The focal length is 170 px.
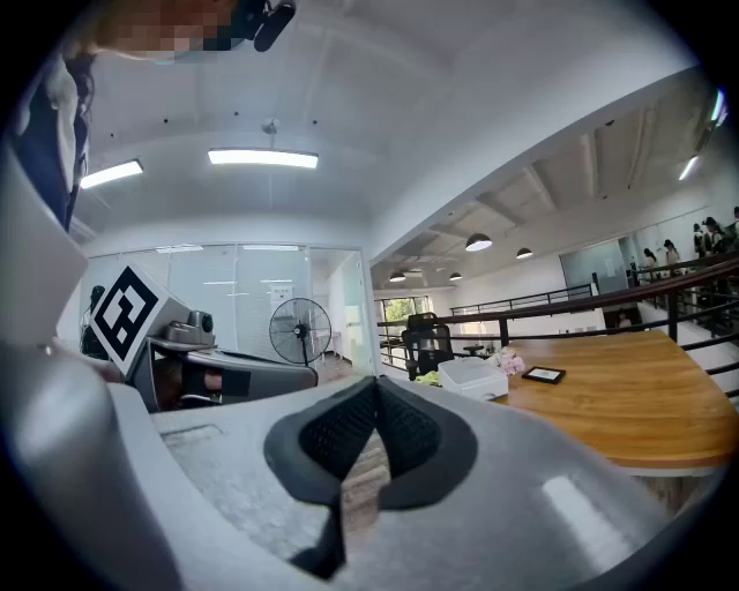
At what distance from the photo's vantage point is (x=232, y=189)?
2175 millimetres

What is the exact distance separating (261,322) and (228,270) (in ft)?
3.26

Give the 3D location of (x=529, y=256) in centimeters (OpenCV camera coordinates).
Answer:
(518.6, -120.3, 460.9)

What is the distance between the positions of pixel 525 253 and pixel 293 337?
6722 mm

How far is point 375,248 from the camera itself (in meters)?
3.13

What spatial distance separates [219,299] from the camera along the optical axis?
2135 millimetres

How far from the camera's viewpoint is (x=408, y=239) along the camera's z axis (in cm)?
253.6

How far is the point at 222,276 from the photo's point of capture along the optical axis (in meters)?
2.20

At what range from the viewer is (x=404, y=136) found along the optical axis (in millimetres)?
2047

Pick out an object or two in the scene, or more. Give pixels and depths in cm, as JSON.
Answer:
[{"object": "box", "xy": [473, 375], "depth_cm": 56.3}]

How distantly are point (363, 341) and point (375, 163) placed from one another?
321.2 centimetres

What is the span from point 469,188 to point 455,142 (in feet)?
2.09

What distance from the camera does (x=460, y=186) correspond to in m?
1.52

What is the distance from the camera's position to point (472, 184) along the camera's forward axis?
1388 millimetres

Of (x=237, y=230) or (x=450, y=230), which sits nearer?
(x=237, y=230)

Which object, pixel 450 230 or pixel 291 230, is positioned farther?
pixel 450 230

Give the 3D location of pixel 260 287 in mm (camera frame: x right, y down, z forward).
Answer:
(-1752, -77, 2435)

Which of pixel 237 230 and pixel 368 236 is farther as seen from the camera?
pixel 368 236
